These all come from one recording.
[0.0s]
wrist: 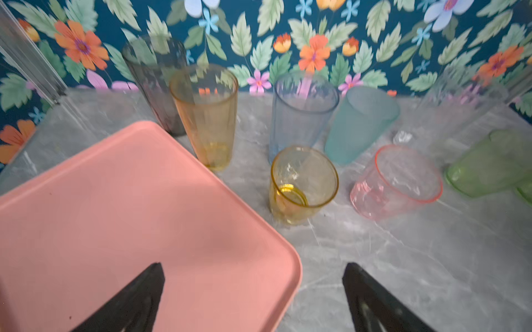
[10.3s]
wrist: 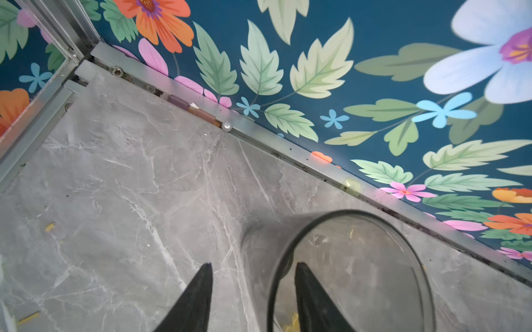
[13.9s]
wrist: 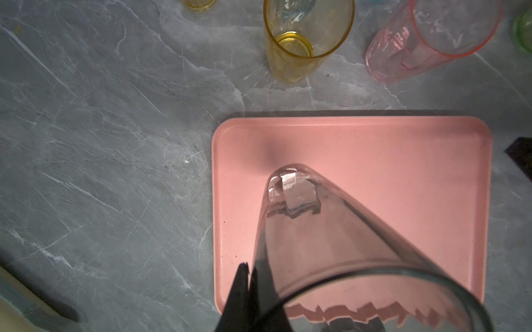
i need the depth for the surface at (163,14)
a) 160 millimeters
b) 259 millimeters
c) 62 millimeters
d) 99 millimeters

b)

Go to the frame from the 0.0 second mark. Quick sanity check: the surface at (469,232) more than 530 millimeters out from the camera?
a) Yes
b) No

b)

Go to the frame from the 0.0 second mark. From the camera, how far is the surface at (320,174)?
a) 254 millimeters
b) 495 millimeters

a)

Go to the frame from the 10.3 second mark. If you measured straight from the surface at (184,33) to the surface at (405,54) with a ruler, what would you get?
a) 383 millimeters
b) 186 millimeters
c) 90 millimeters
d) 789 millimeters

b)

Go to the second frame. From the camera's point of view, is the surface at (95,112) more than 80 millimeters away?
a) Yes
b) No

a)

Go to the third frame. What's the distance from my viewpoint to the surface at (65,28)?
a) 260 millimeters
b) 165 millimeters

a)

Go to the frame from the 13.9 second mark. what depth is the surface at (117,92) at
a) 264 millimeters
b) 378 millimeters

a)

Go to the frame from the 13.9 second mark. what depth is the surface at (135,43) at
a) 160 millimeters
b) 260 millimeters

b)

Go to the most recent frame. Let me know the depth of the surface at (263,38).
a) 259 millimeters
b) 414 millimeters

a)

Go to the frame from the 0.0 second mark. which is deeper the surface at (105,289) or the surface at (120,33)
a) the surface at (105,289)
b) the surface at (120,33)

b)

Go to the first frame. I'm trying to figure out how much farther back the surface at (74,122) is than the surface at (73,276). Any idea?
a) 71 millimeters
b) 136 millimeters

b)

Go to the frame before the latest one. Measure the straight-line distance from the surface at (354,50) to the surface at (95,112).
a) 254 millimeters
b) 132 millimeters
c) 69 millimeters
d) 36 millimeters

a)

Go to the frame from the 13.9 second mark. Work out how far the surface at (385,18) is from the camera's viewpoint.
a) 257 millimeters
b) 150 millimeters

a)

